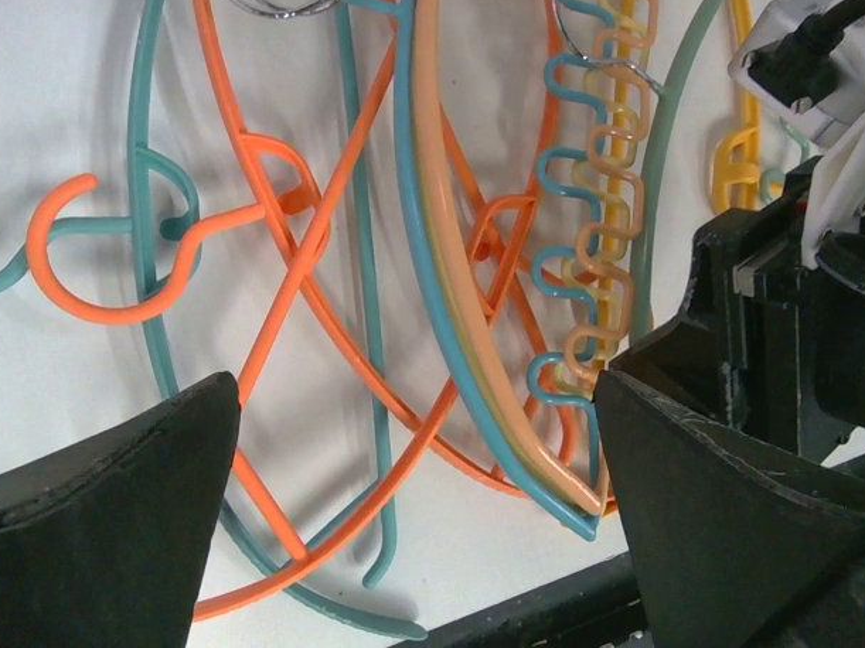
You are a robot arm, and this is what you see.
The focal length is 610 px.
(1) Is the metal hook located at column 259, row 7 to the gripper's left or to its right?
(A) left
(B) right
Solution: A
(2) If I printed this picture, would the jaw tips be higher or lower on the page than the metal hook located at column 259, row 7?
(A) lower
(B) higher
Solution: A
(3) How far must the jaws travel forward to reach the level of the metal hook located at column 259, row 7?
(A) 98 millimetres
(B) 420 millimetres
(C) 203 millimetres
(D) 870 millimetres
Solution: C
